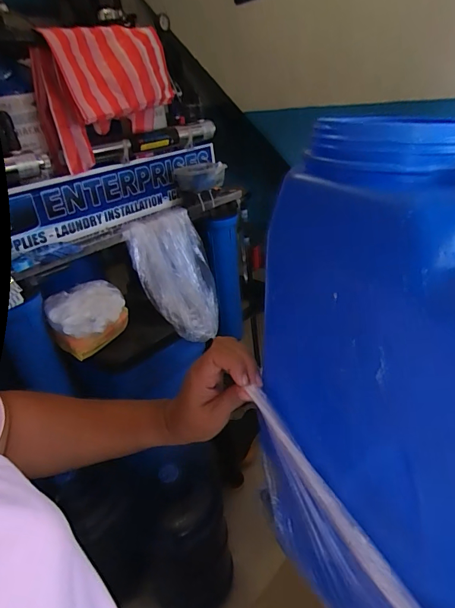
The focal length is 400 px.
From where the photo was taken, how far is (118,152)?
3.596 ft

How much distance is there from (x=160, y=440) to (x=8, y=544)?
20.0cm

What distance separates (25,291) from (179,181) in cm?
58.1

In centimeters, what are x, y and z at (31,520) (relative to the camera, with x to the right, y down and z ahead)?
(-12.0, 13.2, 24.1)

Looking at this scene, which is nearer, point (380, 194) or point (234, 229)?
point (380, 194)

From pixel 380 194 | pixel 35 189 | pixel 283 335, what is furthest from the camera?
pixel 35 189

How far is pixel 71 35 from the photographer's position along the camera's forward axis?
0.950 metres

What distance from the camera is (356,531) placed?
0.271 meters

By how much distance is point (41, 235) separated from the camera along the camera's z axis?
3.351 feet

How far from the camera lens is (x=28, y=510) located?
0.244 meters

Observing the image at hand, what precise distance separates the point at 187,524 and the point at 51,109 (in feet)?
3.585

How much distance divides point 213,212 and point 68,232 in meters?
0.469

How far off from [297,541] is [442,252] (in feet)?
1.009

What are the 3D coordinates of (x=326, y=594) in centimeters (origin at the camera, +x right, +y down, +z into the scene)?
(8.8, 25.6, 34.8)

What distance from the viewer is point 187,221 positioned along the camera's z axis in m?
1.203

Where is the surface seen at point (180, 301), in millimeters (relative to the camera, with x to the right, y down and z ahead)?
(-127, -6, 1077)

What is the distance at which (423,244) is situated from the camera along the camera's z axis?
0.210m

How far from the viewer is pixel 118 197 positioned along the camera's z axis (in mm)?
1159

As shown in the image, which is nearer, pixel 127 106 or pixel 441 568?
pixel 441 568

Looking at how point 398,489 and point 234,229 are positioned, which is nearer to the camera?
point 398,489

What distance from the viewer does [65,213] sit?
1.064 metres

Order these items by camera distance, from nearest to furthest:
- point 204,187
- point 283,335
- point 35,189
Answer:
point 283,335, point 35,189, point 204,187

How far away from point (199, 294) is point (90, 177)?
0.430 m
